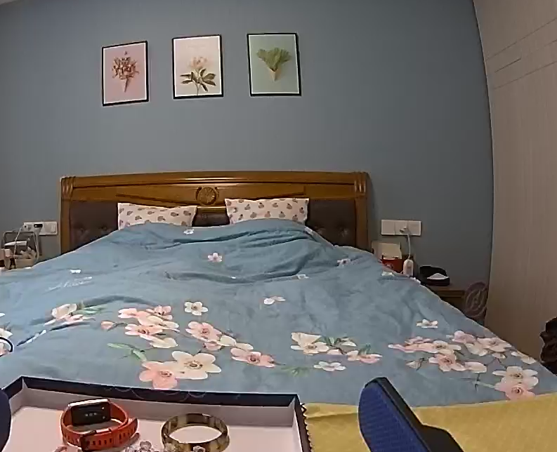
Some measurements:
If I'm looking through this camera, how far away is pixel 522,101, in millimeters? 2082
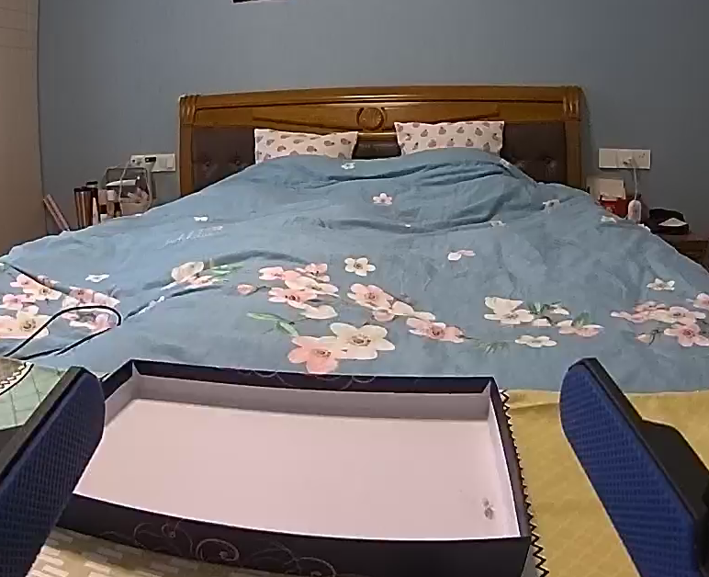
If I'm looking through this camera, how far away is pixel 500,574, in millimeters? 254
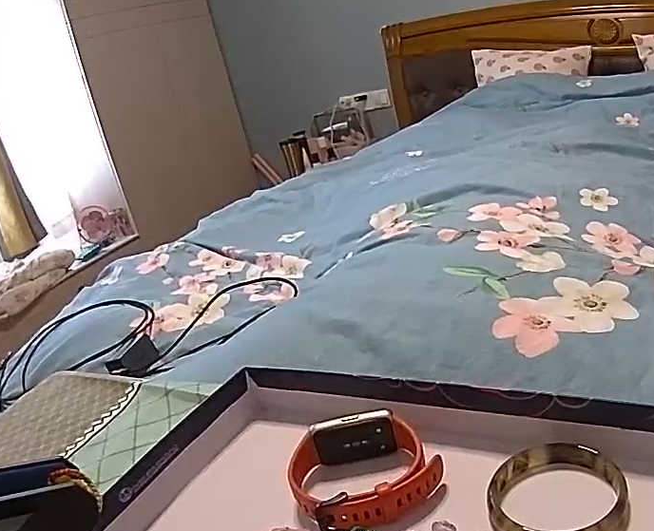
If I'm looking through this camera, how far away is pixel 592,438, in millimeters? 237
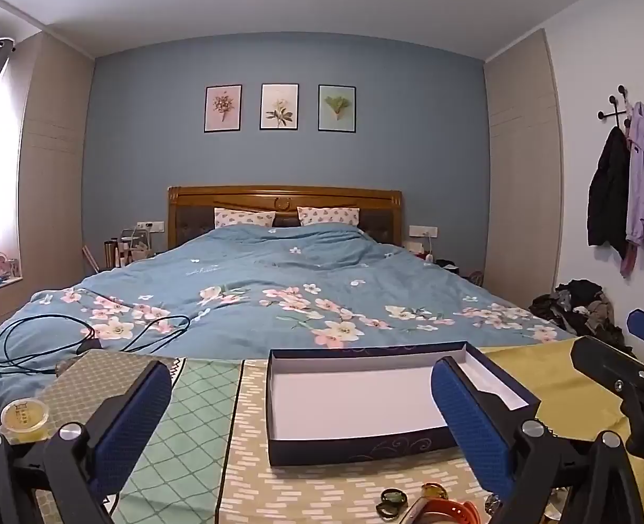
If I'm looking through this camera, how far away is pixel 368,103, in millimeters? 2365
